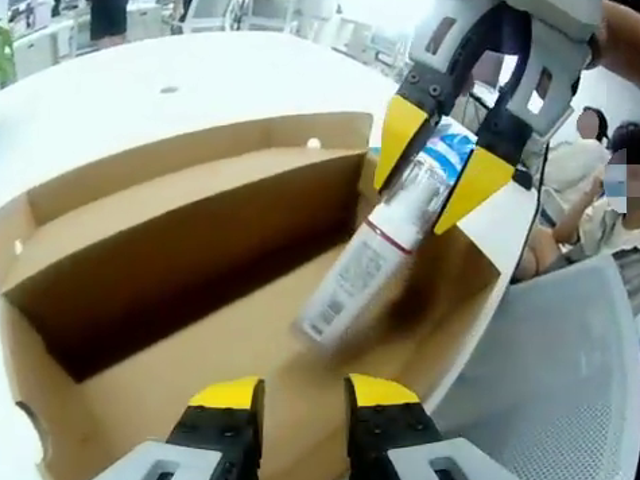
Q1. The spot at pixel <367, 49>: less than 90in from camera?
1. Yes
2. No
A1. 2

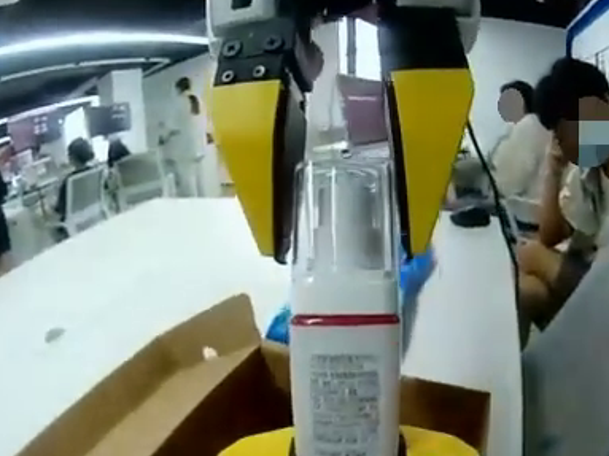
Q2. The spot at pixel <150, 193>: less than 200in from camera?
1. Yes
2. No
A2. 1

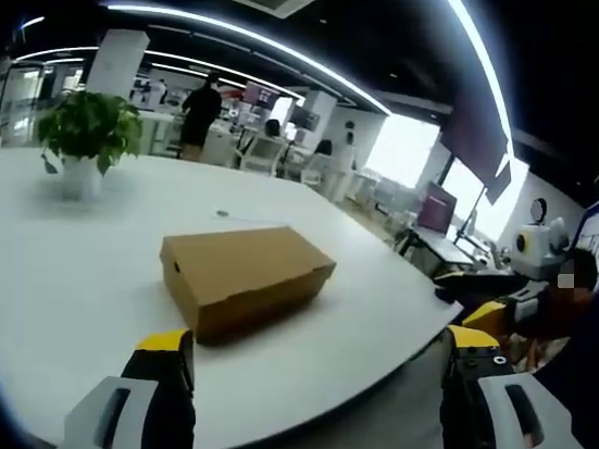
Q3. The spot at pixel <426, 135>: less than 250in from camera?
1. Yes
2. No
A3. 1

